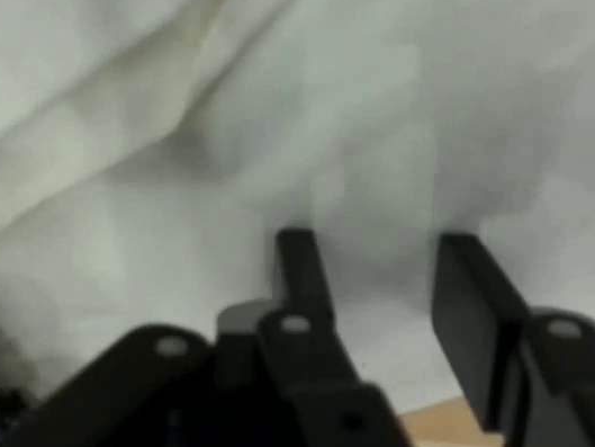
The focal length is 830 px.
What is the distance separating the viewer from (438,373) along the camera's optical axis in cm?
17.7

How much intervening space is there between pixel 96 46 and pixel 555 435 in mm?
89

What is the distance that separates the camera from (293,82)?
0.142 meters

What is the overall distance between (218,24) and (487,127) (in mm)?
50

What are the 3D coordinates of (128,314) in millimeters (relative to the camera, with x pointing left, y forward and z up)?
(35, 167, -19)

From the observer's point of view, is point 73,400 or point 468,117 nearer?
point 73,400

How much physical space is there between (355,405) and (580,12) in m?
0.077

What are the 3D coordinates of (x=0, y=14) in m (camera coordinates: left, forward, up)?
(0.048, 0.128, 0.034)

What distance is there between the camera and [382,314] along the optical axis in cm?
17.0

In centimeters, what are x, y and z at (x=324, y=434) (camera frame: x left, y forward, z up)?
(-0.3, 9.5, -2.4)

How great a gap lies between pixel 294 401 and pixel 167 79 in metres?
0.063

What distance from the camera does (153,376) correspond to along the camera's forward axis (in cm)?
11.0

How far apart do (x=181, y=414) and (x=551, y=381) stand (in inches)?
2.04

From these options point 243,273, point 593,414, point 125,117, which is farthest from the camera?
point 243,273

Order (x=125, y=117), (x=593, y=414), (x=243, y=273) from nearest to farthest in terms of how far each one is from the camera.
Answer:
1. (x=593, y=414)
2. (x=125, y=117)
3. (x=243, y=273)

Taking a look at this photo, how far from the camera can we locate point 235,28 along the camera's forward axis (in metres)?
0.135

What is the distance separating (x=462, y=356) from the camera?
0.160 m

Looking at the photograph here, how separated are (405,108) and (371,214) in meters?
0.022

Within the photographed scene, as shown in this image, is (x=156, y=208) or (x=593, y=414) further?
(x=156, y=208)

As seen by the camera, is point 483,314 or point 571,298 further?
point 571,298

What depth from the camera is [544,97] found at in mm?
144

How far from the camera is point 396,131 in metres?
0.147

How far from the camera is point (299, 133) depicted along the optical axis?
14.7 cm
